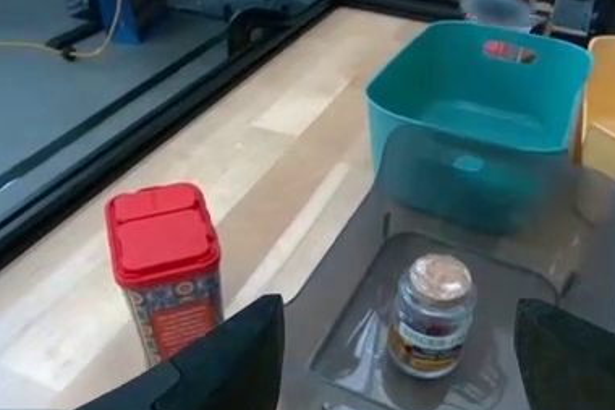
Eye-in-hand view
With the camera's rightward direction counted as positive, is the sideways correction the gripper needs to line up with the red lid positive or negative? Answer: negative
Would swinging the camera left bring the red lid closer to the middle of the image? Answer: yes
